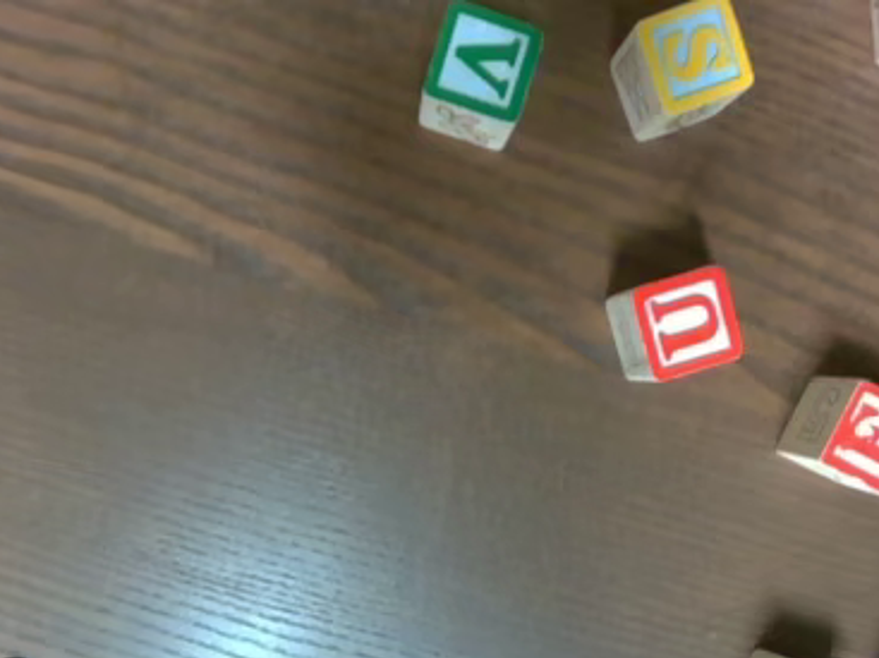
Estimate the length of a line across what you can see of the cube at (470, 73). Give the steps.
True span ≈ 2.9 cm
Edge pixels: (433, 61), (527, 92)
Span in the image = √((527 − 433)² + (92 − 61)²) = 99 px
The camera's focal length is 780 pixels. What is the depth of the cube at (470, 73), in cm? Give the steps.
Distance from the camera = focal length × true span / span in the image = 780 × 2.9 / 99 = 22.8 cm
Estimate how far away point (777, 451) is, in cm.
27.5
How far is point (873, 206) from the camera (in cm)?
27.0
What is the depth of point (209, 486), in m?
0.270
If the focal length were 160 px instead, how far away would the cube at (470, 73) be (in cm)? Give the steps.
Distance from the camera = focal length × true span / span in the image = 160 × 2.9 / 99 = 4.7 cm
